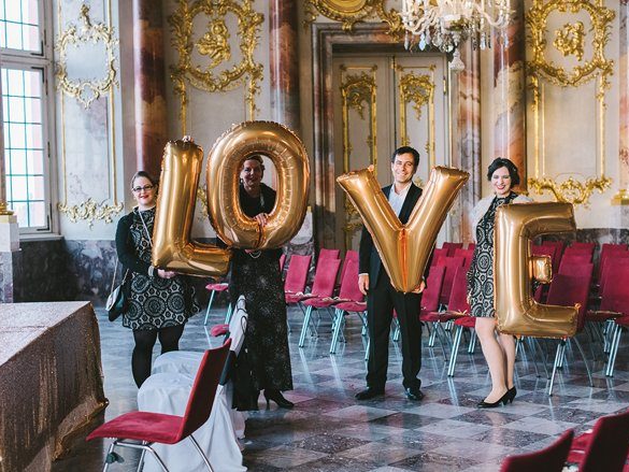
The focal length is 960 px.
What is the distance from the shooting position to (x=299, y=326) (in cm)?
1115

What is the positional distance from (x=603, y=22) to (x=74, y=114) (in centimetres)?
760

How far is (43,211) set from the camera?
44.4 feet

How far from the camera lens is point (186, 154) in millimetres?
4269

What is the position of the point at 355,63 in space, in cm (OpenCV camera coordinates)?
(60, -254, 1415)

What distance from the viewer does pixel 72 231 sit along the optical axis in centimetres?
1349

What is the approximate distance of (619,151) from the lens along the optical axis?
13.6 meters

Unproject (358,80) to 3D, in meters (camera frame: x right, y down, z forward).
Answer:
(0.65, -2.29, 14.11)

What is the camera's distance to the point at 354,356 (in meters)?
8.77

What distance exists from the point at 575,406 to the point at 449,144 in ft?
26.5

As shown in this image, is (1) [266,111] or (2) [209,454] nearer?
(2) [209,454]

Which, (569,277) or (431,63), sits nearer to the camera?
(569,277)

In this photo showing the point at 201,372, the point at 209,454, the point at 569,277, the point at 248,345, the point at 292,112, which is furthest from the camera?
the point at 292,112

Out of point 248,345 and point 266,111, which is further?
point 266,111

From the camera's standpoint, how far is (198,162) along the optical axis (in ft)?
14.1

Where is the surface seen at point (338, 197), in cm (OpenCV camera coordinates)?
(35, -57, 1411)

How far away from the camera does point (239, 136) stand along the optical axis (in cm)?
432

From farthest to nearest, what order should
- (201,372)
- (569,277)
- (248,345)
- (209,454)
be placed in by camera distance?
(569,277) → (248,345) → (209,454) → (201,372)

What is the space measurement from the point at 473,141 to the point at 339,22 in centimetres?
257

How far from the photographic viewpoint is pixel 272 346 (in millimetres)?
6298

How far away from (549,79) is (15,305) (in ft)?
31.5

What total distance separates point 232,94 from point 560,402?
26.7ft

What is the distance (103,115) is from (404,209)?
7835mm
